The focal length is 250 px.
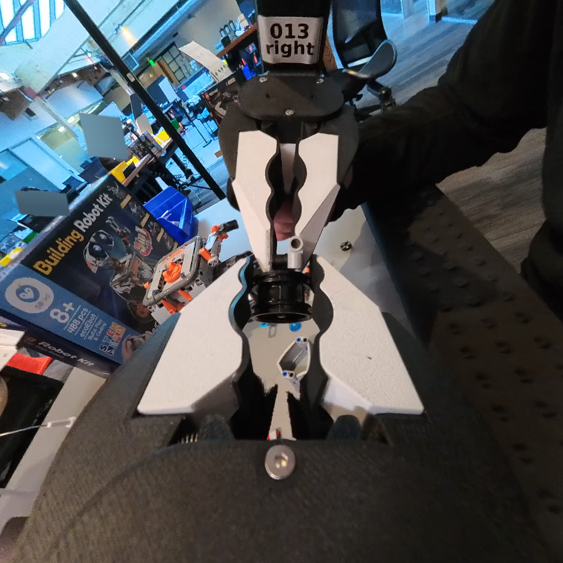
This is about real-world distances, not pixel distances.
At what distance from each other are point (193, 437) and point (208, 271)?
0.288m

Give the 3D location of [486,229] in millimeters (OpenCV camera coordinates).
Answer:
(912, -229, 1129)

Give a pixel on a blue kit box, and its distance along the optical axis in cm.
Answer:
(88, 278), 38.5 cm

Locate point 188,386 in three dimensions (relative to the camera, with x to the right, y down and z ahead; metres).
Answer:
(-0.025, 0.028, 0.067)

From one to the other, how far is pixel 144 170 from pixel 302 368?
3.054 meters

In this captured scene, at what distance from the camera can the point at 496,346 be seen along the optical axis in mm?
193

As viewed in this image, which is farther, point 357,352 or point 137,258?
point 137,258

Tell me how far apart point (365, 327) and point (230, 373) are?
1.84 inches

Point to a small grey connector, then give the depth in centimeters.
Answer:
(294, 250), 12.4 centimeters

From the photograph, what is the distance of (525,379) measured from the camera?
0.569 ft

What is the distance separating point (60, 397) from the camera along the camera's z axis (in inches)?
20.34

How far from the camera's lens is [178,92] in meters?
5.076

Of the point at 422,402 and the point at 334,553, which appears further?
the point at 422,402

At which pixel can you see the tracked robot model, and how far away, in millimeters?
(177,278), 332 millimeters

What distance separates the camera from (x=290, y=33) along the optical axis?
6.39 inches

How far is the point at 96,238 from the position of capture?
416 mm

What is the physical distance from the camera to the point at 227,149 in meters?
0.159

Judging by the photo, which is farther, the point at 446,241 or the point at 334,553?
the point at 446,241

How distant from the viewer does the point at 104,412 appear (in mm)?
61

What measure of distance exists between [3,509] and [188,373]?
61.7 centimetres
